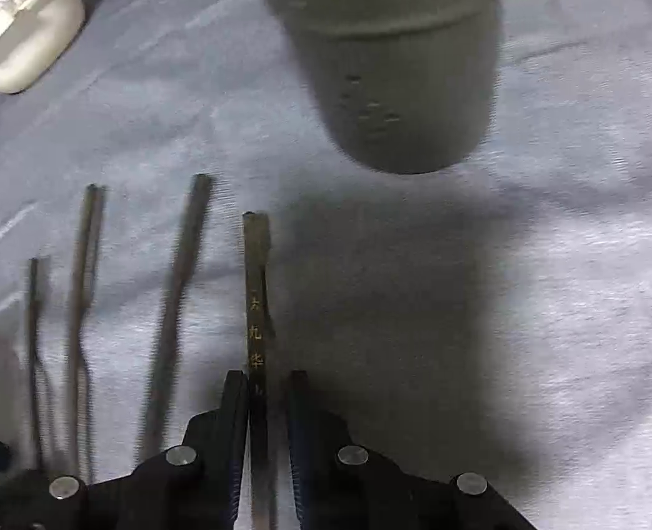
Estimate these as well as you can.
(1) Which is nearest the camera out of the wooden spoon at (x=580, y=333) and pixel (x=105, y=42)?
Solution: Wooden spoon not visible.
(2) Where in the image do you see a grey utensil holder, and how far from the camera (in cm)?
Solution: (x=391, y=47), 8 centimeters
